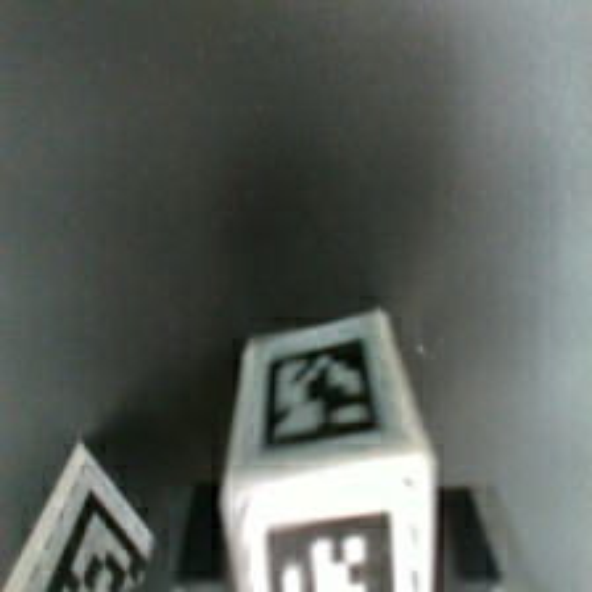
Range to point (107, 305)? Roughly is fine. 4 in.
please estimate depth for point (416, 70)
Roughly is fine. 3 in.
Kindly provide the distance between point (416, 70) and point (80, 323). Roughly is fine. 3 in.
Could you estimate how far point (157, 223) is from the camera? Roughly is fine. 3 in.
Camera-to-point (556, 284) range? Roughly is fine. 3 in.
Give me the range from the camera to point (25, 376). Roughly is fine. 4 in.
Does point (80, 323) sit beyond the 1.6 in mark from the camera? Yes.
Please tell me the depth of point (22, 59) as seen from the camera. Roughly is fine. 3 in.
